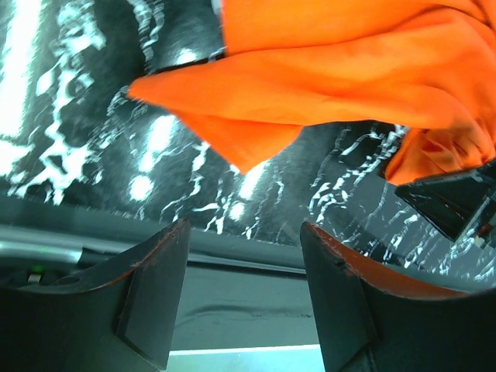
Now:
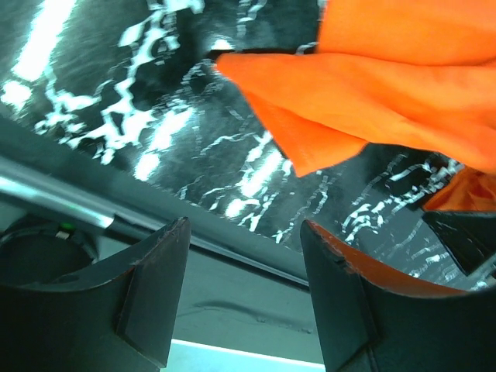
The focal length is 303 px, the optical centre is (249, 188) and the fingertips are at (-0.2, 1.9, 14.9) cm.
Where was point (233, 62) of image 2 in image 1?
[146, 85]
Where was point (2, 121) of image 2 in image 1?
out of view
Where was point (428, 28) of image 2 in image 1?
[329, 8]
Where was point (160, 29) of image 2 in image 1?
[70, 70]
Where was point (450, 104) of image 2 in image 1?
[370, 73]
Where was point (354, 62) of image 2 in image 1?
[264, 56]
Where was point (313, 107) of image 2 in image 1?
[236, 107]
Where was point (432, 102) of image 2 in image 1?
[352, 76]
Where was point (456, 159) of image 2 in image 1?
[395, 122]
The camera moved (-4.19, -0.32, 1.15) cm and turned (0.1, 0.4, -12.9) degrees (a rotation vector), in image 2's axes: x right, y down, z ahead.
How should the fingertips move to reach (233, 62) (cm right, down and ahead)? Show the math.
In image 1: (146, 85)
Lens distortion: small
Corrected for the turn = (146, 85) rotated by (-0.1, -0.4, 12.9) degrees = (169, 65)
Disparity in x = 169 - 233 = -64 px
Pixels from centre = 169 - 249 = -80 px
Depth = (focal length × move right - pixels from centre × move ahead) / disparity = (303 × (-4.19) - (-80) × 1.15) / (-64) = (-1269.57 - (-92)) / (-64) = -1177.57 / (-64) = 18.4 cm
Right of the camera = (x - centre x) × depth / focal length = (233 - 249) × 18.4 / 303 = -1.0 cm
Down from the camera = (y - centre y) × depth / focal length = (62 - 188) × 18.4 / 303 = -7.7 cm
From the fingertips = (right, down, depth) - fingertips = (-1.0, -7.7, 18.4) - (-0.2, 1.9, 14.9) = (-0.8, -9.6, 3.5) cm
Between the fingers? no
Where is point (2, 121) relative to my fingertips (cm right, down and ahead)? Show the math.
In image 1: out of view, so can't triangulate
Estimated depth ≈ 18.1 cm
Right of the camera ≈ -14.9 cm
Down from the camera ≈ -4.1 cm
From the fingertips = (right, down, depth) - fingertips = (-14.9, -4.1, 18.1) - (-0.2, 1.9, 14.9) = (-14.7, -6.0, 3.2) cm
Between the fingers? no
